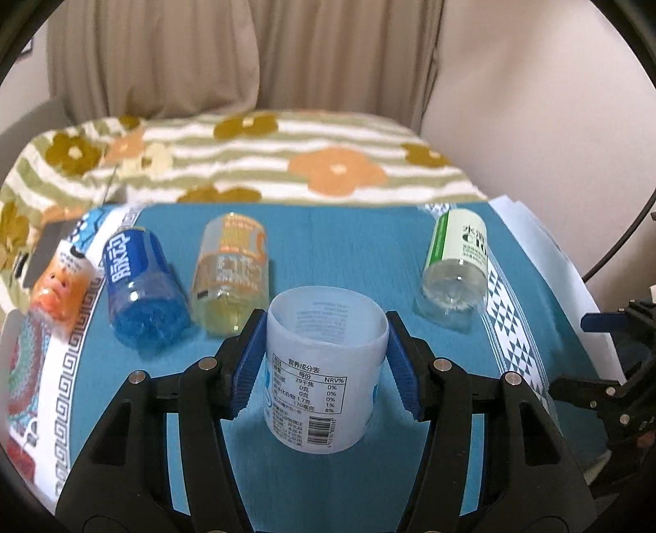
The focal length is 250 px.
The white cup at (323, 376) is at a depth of 8.5 cm.
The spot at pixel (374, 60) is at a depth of 102.8 cm.
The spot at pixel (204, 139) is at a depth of 80.3 cm.
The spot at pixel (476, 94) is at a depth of 77.9 cm.
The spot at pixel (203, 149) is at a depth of 76.5 cm.
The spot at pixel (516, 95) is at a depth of 58.4 cm.
